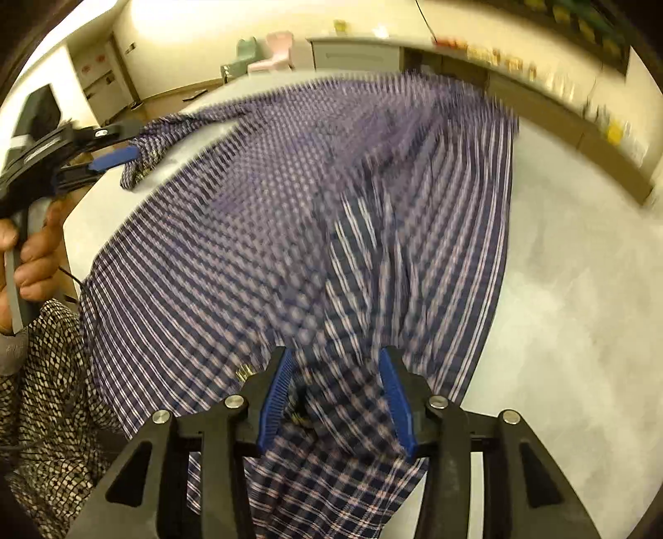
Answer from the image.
<question>Guess how far the spot at [417, 427] is from the lens. In centimetres, please.</question>
<answer>6.3</answer>
<question>Estimate the camera's range to the spot at [495, 455]. In centimetres, please.</question>
<answer>5.0</answer>
<question>Taking depth into account, what's the distance between the spot at [439, 403] and the spot at [495, 455], in centimetres?</question>
<answer>2.7</answer>
